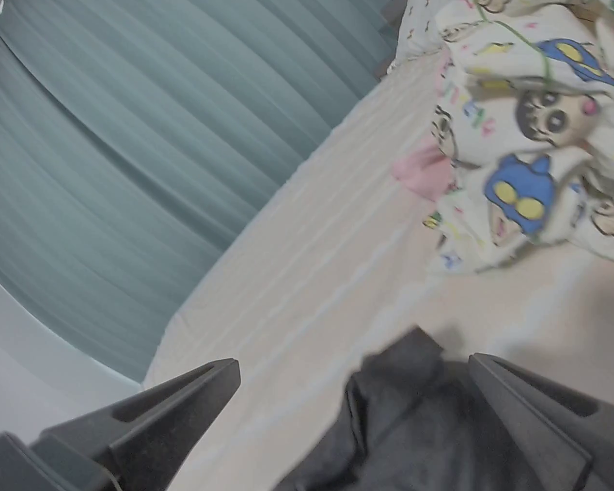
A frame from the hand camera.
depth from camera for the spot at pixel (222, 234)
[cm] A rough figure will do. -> 142
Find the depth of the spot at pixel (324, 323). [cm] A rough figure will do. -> 25
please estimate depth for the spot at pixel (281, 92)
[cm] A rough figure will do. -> 113
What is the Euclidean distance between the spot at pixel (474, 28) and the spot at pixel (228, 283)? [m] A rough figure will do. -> 0.71
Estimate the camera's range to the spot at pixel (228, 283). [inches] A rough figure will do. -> 27
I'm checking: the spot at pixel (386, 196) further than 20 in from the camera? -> no
